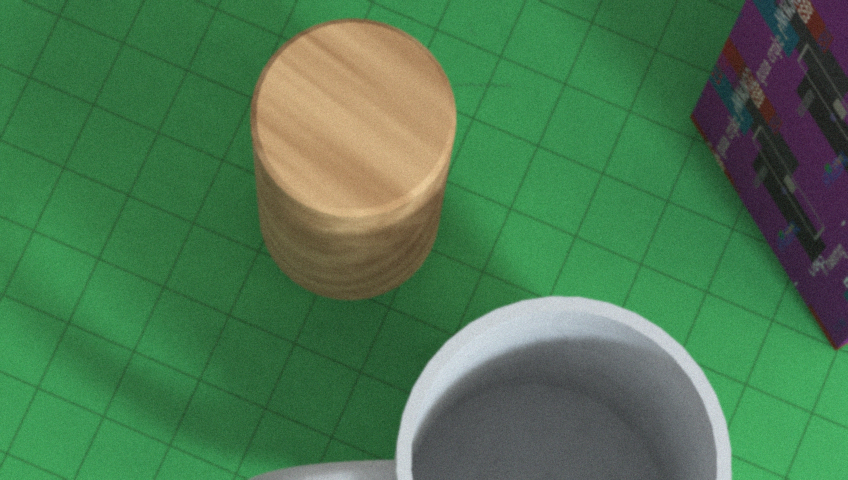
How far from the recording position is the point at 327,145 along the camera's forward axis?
0.604 meters

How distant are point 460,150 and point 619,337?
105 millimetres

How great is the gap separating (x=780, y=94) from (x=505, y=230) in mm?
98

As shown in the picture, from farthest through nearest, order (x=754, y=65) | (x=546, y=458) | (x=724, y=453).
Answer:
(x=546, y=458) > (x=754, y=65) > (x=724, y=453)

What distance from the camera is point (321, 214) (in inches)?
23.78

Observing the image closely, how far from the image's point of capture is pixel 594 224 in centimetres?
69.5

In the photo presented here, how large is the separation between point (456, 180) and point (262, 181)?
3.37 inches

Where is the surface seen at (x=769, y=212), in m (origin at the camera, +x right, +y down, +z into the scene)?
(0.083, -0.007, 0.678)

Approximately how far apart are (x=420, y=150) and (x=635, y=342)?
61 millimetres

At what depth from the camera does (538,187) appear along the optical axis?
69.6 cm

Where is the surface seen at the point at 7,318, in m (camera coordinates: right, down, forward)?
(-0.100, 0.019, 0.684)

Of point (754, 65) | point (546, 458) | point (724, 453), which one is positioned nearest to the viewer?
point (724, 453)

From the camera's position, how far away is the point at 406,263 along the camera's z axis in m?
0.668

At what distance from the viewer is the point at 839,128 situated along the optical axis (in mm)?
594

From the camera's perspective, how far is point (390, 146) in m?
0.604

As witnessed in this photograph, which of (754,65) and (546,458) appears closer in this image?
(754,65)

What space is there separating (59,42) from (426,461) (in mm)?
138

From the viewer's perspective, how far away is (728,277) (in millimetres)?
693

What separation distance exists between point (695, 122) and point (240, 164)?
112mm

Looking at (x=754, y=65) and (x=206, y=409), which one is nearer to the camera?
(x=754, y=65)

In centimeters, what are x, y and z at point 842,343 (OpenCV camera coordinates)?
(10.0, 2.5, 68.0)

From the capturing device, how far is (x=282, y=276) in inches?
27.12
